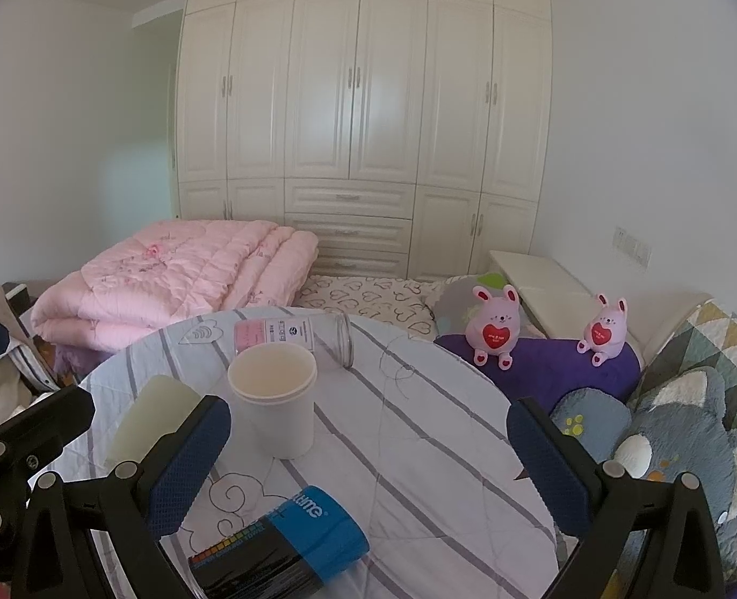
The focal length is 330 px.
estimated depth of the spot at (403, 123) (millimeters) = 1681
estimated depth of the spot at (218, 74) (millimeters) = 1554
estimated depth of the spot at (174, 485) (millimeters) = 66
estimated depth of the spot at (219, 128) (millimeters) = 1717
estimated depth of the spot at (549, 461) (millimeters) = 74
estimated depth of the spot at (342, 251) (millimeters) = 2019
